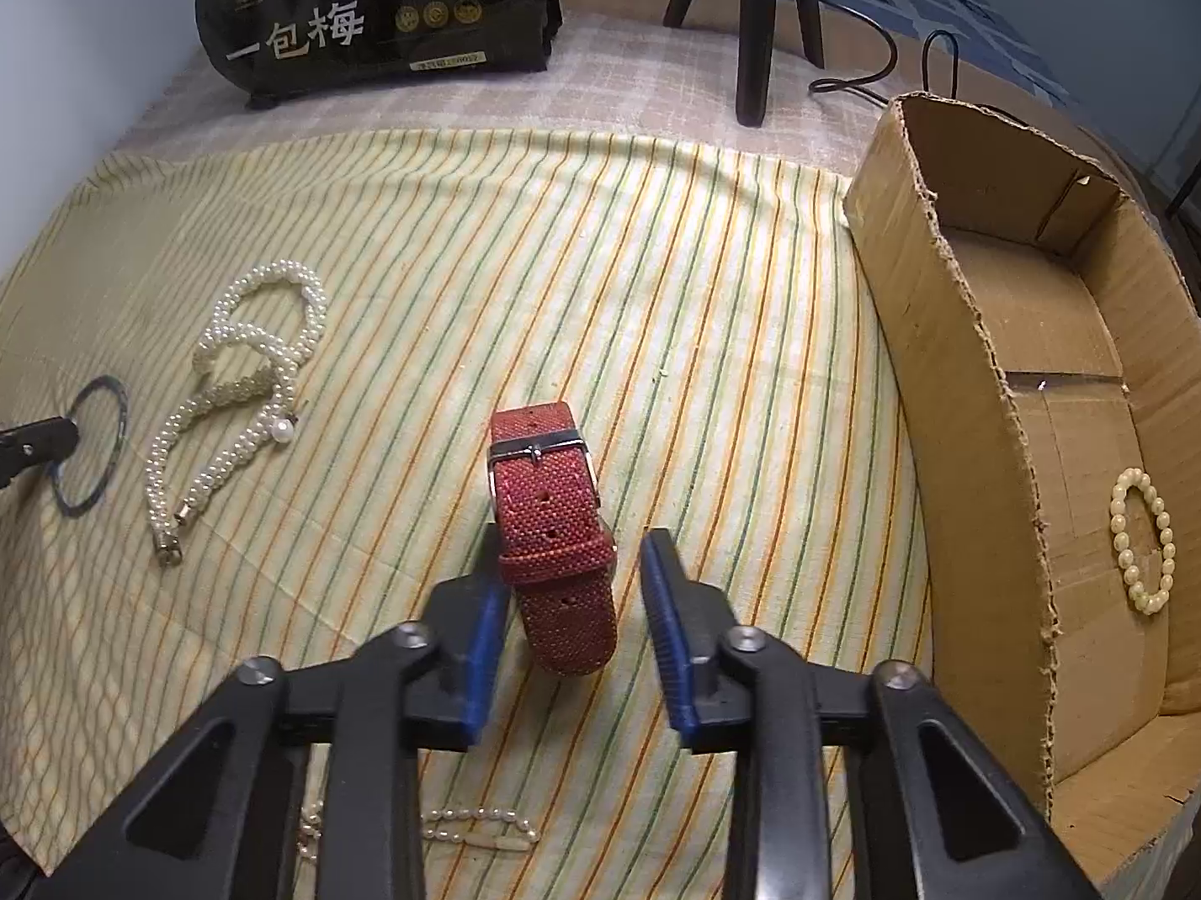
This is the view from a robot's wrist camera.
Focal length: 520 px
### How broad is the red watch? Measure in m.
0.020

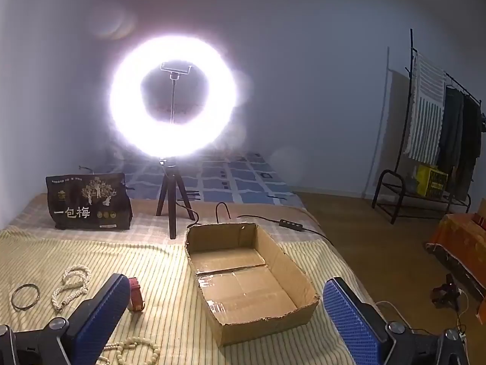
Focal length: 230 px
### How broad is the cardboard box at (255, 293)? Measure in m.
0.181

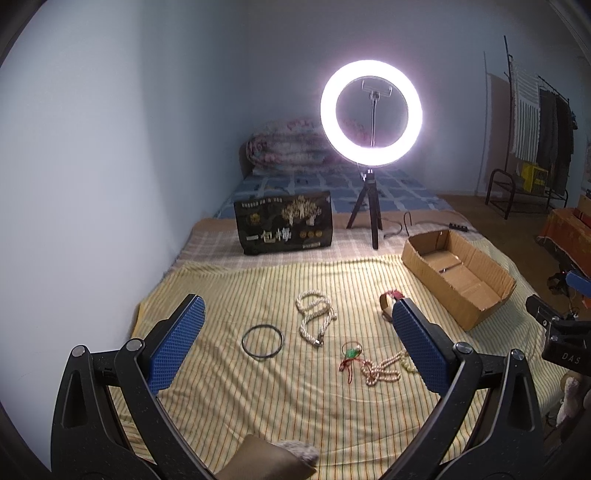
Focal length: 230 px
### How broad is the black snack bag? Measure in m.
0.142

